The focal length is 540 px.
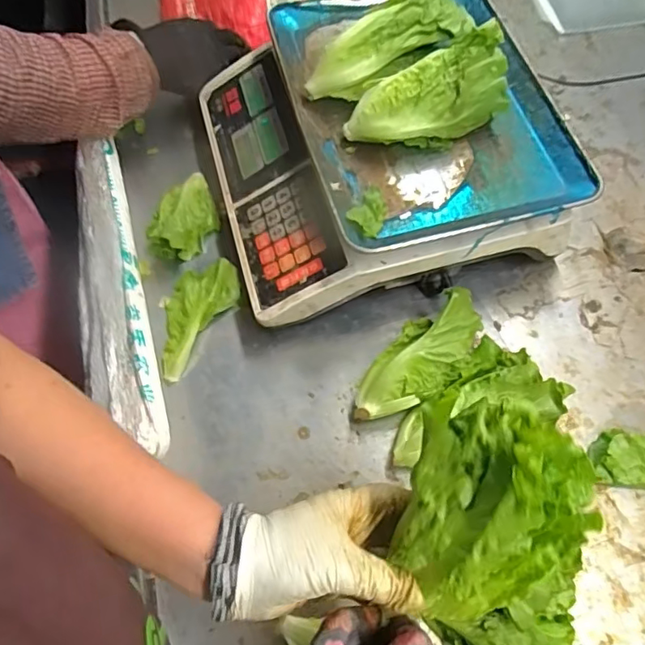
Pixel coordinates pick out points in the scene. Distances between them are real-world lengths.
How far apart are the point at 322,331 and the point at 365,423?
0.342 ft

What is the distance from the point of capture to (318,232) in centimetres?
50.1

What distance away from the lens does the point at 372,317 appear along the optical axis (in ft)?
1.773

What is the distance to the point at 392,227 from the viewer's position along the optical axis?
467mm

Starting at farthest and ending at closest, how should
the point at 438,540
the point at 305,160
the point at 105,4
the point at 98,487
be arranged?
the point at 105,4, the point at 305,160, the point at 98,487, the point at 438,540

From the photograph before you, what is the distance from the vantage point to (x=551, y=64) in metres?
0.702

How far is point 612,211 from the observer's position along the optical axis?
590 millimetres

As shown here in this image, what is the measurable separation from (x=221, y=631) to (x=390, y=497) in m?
0.189

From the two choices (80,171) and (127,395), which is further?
(80,171)

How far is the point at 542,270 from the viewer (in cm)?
55.3

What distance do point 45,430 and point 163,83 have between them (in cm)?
43.6

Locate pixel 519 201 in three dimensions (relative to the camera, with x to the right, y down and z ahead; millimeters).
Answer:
(176, -107, 477)

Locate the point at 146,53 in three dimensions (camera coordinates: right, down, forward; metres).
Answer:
(-0.176, -0.269, 0.568)

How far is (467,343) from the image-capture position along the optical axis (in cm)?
48.7

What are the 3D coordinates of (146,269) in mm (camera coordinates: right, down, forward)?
(-178, -53, 567)

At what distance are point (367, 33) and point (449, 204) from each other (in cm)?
17.5

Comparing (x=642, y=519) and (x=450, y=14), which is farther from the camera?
(x=450, y=14)

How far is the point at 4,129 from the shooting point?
0.470 m

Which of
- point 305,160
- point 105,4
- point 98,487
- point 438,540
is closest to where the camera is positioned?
point 438,540

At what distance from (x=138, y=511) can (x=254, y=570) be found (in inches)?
3.00

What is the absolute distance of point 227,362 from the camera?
0.523m

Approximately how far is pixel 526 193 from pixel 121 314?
1.218 ft

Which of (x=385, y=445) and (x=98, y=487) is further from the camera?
(x=385, y=445)
